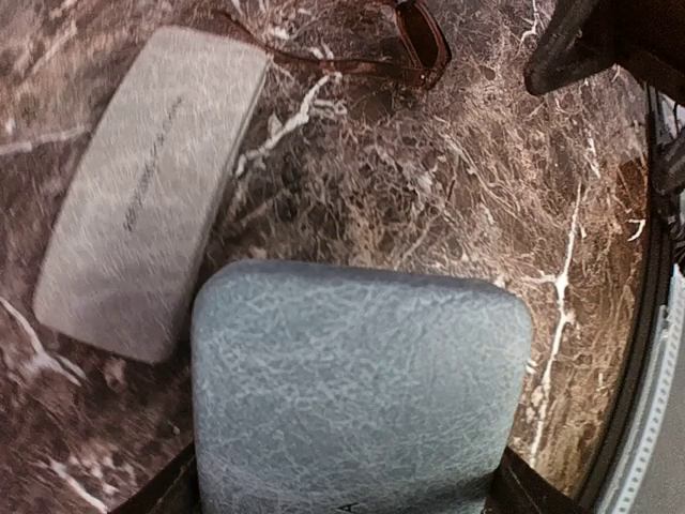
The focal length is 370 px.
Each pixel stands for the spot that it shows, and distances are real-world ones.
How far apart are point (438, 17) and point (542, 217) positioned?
0.613ft

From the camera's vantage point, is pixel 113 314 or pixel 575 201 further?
pixel 575 201

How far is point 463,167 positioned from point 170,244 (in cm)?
18.5

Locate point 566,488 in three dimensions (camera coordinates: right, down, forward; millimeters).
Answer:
(185, 182, 210)

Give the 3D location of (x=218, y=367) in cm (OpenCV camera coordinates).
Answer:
(-2.0, 1.9, 6.0)

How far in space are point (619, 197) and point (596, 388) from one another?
0.614ft

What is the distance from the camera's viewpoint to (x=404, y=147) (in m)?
0.218

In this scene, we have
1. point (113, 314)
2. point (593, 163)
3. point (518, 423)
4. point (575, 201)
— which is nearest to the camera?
point (113, 314)

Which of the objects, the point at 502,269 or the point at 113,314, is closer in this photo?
the point at 113,314

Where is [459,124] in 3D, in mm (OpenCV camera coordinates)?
(88, -93, 236)

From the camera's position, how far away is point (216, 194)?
150 millimetres

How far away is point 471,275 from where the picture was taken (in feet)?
0.704

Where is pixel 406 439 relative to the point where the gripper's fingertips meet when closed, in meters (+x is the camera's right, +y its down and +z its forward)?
(0.011, -0.020, -0.030)

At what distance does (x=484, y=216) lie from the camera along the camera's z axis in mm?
226

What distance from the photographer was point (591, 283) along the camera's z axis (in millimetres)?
249

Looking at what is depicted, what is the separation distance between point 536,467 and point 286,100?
0.298 m

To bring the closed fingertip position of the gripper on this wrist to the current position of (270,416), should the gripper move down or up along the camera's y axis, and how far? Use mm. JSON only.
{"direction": "up", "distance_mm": 26}

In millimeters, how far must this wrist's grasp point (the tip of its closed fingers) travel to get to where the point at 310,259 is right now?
111

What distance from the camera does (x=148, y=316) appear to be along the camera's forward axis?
0.130 meters

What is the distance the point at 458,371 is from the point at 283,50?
0.717 ft

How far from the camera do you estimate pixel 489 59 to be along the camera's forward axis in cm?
26.4

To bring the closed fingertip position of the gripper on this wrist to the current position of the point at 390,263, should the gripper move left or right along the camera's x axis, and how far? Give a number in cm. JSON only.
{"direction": "right", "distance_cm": 2.9}

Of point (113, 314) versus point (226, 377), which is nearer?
point (226, 377)

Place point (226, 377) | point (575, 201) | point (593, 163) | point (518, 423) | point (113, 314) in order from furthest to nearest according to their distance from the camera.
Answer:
point (593, 163) > point (575, 201) > point (518, 423) > point (113, 314) > point (226, 377)

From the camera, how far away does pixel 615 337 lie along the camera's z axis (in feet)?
0.818

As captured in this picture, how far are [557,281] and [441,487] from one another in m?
0.226

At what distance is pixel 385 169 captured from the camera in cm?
21.1
